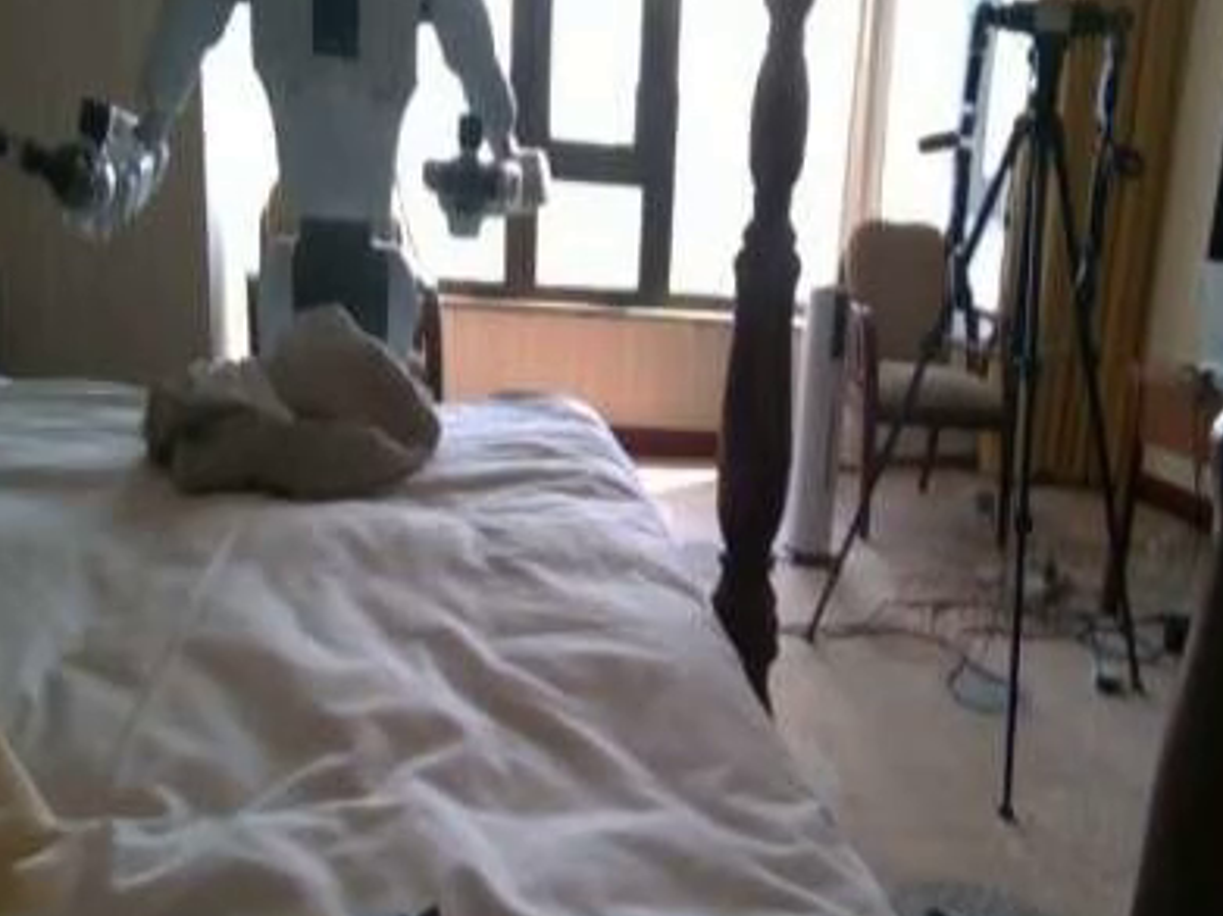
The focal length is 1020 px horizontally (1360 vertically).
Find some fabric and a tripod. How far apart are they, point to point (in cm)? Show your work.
Fabric: pixel (270, 442), depth ~ 112.0 cm
Tripod: pixel (1055, 26), depth ~ 224.3 cm
Difference in the image plane ~ 158.3 cm
Depth difference = 224.3 - 112.0 = 112.3 cm
Straight-line distance = sqrt(difference in the image plane**2 + depth difference**2) = sqrt(158.3**2 + 112.3**2) = 194.1 cm
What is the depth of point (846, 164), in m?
4.52
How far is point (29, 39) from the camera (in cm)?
306.5
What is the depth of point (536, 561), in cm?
93.2
